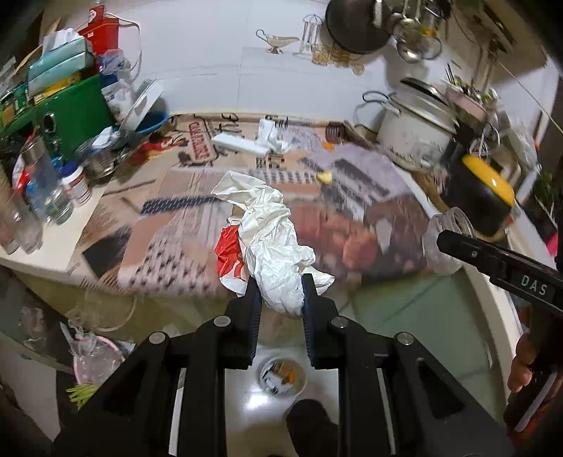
In this picture, how far from the camera is the crumpled white bag near (271, 242)? 13.3 centimetres
Judge whether the tabletop near (387, 302) lies more than 27 centimetres away from the camera. Yep
